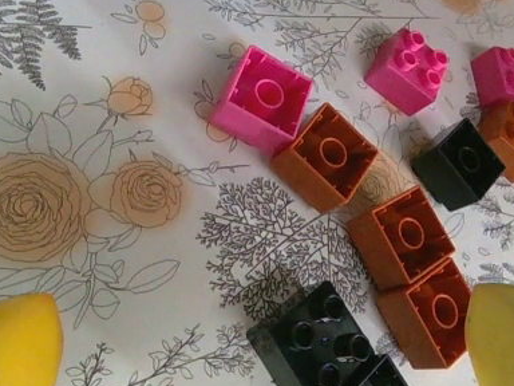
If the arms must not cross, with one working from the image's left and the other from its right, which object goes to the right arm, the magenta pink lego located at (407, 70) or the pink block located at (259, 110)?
the magenta pink lego
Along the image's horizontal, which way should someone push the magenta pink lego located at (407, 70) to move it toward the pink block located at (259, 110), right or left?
left
